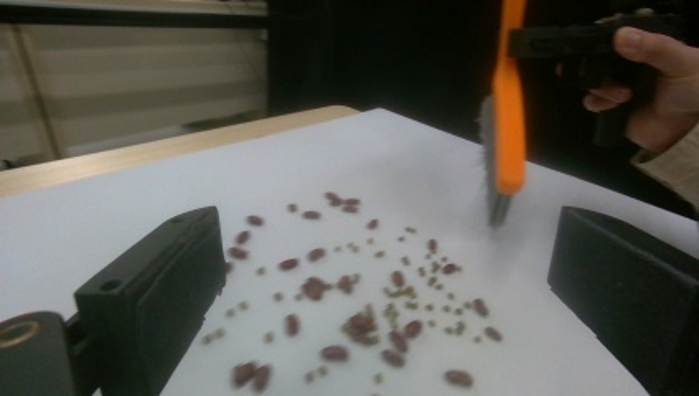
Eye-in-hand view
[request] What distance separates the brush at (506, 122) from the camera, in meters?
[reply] Estimated at 0.296 m.
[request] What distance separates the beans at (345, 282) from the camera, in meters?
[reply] Estimated at 0.271 m.
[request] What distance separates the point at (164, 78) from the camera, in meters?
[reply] Estimated at 1.392 m.
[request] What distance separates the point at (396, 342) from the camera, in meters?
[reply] Estimated at 0.231 m.
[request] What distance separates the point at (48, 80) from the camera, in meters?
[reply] Estimated at 1.143 m.
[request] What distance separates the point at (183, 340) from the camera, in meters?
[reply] Estimated at 0.073 m.
